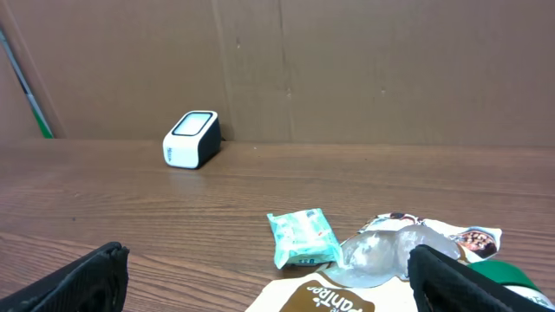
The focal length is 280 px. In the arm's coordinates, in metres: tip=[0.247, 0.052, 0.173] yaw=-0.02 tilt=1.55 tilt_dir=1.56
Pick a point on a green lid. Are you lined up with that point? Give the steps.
Green lid: pixel (499, 271)
Going straight down, the gripper lands: below the picture
Error right in the picture ≈ 0.165 m
Error up in the picture ≈ 0.088 m
Picture right, in the arm's axes = (cos(yaw), sin(yaw)) = (cos(-0.02), sin(-0.02)) = (1.000, -0.020)
Picture up, in the arm's axes = (-sin(yaw), cos(yaw)) = (0.020, 1.000)
Move = error right * picture right + error up * picture up = 0.165 * (1.000, -0.020) + 0.088 * (0.020, 1.000) = (0.167, 0.085) m
Goal = tip + move = (0.247, 0.052) + (0.167, 0.085) = (0.414, 0.137) m
Distance to move = sqrt(0.167^2 + 0.085^2) = 0.187 m
Lined up (within 0.02 m)? 0.187 >= 0.02, so no
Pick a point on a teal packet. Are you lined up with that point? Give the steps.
Teal packet: pixel (307, 243)
Going straight down, the gripper lands: below the picture
Error right in the picture ≈ 0.019 m
Error up in the picture ≈ 0.159 m
Picture right, in the arm's axes = (cos(yaw), sin(yaw)) = (cos(-0.02), sin(-0.02)) = (1.000, -0.020)
Picture up, in the arm's axes = (-sin(yaw), cos(yaw)) = (0.020, 1.000)
Move = error right * picture right + error up * picture up = 0.019 * (1.000, -0.020) + 0.159 * (0.020, 1.000) = (0.022, 0.159) m
Goal = tip + move = (0.247, 0.052) + (0.022, 0.159) = (0.269, 0.211) m
Distance to move = sqrt(0.022^2 + 0.159^2) = 0.161 m
Lined up (within 0.02 m)? 0.161 >= 0.02, so no
